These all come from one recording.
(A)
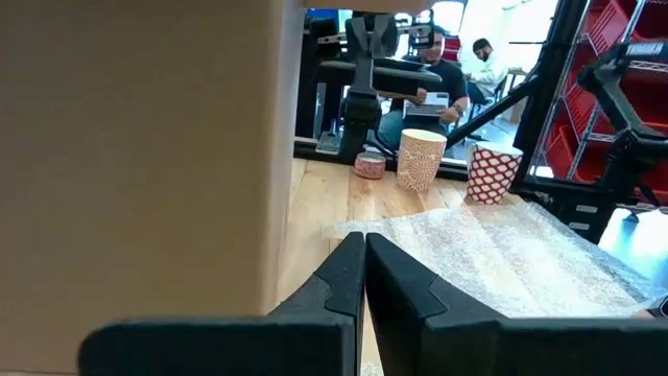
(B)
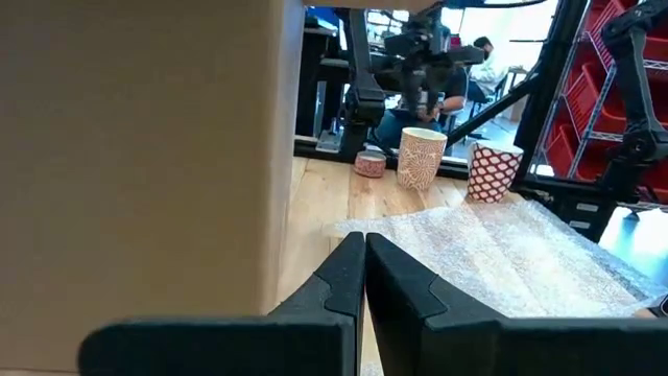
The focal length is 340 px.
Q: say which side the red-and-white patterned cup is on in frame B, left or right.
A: right
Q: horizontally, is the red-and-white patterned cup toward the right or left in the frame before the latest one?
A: right
